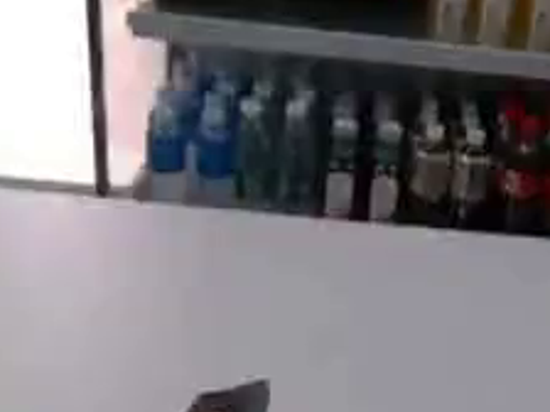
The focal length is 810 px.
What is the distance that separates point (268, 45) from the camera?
1.253m

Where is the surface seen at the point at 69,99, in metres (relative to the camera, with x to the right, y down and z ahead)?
(-0.486, -0.260, 2.048)

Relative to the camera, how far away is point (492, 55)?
3.958ft

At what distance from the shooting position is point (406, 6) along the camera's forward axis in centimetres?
124.6

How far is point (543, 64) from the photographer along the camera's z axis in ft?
3.943

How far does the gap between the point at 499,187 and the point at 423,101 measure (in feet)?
0.692

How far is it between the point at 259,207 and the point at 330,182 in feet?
0.424

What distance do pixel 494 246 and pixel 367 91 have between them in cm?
97.7

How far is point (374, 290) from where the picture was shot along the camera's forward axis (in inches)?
18.45

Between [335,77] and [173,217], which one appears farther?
[335,77]

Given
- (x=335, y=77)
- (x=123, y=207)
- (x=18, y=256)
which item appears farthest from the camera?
(x=335, y=77)

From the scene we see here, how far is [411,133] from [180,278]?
0.934 metres

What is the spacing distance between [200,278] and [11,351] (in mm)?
110

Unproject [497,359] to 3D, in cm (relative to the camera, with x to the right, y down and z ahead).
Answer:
(11.7, 8.0, 41.4)

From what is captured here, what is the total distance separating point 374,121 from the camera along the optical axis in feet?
4.469

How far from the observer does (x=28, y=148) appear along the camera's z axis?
6.952 feet

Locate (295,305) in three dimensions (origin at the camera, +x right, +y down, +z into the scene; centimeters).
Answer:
(1.3, 5.5, 45.4)

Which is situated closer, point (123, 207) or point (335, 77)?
point (123, 207)

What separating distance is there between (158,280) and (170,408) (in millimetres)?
110

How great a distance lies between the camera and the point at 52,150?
211.4cm

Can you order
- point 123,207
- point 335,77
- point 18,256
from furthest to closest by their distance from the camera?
point 335,77 > point 123,207 > point 18,256

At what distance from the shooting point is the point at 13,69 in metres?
2.034
